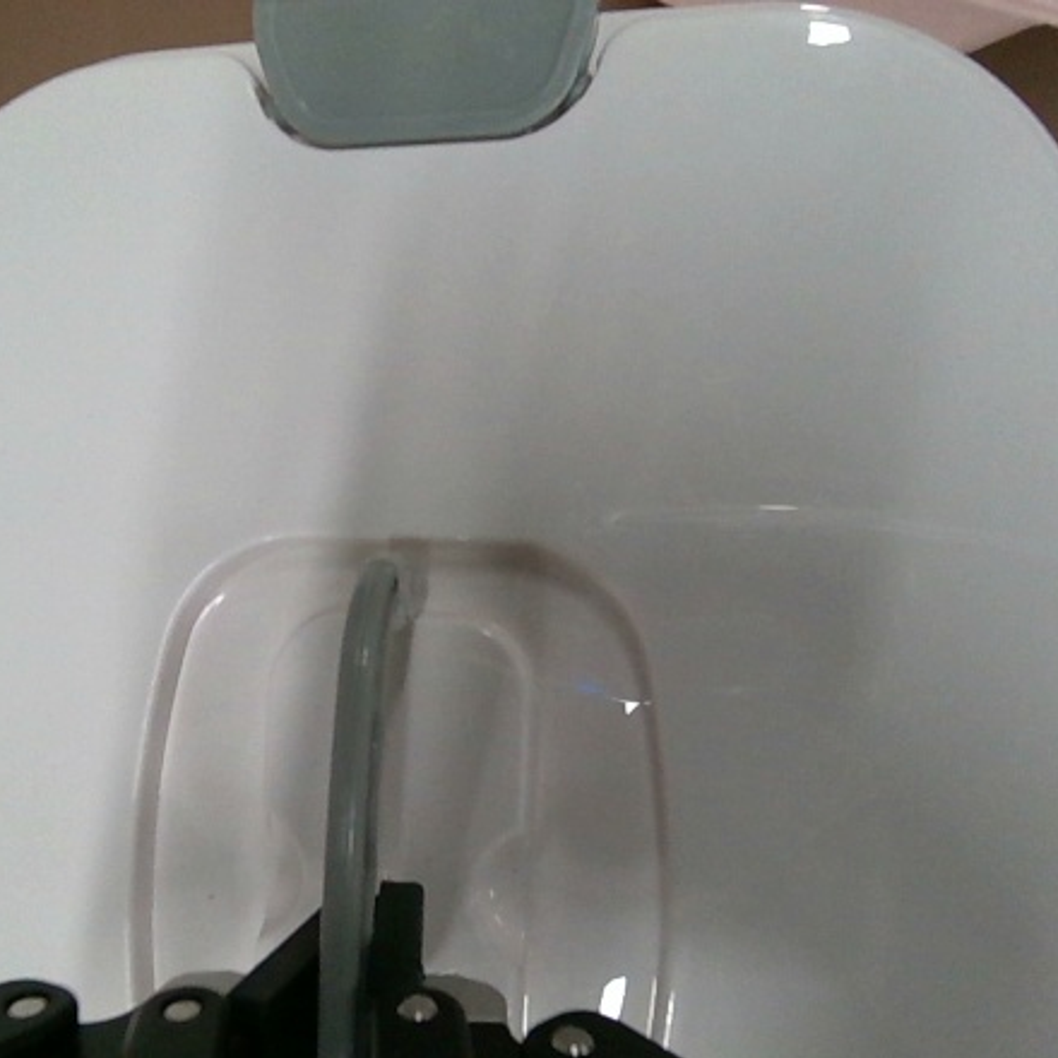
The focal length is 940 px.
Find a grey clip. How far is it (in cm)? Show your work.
Pixel: (357, 70)
Edges: (265, 73), (585, 73)
Span in the image = 585 − 265 = 320 px
Real span ≈ 6.4 cm
Depth = focal length × real span ÷ span in the image = 940 × 6.4 ÷ 320 = 18.8 cm
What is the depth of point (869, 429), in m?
0.172
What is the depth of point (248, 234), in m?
0.193
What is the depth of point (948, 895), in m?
0.166
